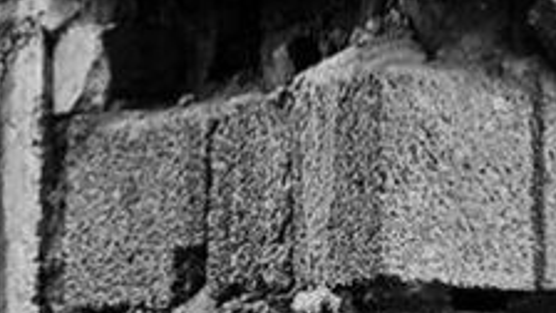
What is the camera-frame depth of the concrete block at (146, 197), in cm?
609.0
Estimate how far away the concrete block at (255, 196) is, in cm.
579.7
